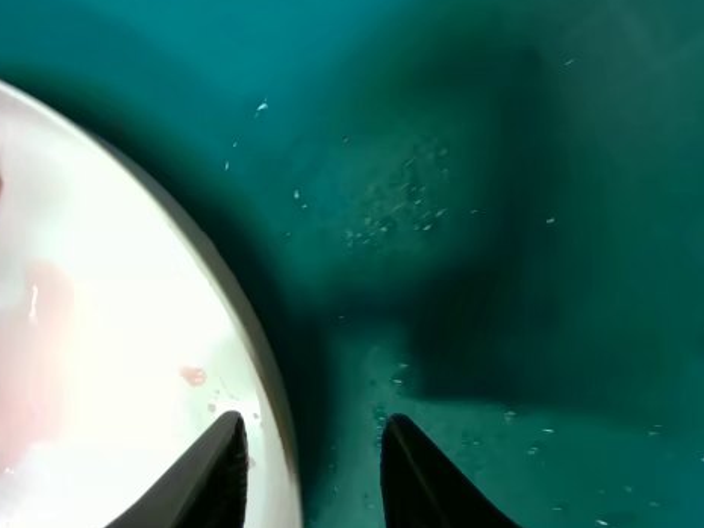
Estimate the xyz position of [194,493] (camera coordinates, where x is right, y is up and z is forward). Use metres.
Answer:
(-0.020, -0.030, 0.061)

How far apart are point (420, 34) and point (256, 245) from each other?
2.13 inches

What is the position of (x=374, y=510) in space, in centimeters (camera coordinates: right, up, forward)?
(0.5, -5.9, 11.9)

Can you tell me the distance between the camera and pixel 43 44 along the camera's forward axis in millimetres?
108

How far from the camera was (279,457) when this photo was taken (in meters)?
0.11

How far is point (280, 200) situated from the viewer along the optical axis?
0.10 m

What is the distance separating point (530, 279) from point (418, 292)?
22 mm

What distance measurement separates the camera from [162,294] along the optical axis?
0.11 metres

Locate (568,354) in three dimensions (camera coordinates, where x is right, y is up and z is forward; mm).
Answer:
(42, -18, 100)

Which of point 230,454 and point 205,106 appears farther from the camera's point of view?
point 205,106

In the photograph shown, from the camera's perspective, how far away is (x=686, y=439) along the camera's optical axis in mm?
99

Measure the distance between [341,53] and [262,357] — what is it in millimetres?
65

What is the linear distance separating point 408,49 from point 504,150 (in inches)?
1.02

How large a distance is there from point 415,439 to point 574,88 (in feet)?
0.21

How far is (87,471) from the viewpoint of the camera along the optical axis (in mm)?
131

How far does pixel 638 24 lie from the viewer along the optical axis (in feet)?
0.27

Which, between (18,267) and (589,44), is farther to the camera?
(18,267)

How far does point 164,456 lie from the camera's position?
0.12 m

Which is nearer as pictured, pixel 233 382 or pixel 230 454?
pixel 230 454

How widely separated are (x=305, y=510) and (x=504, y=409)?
0.188 ft

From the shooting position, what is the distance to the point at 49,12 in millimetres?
106
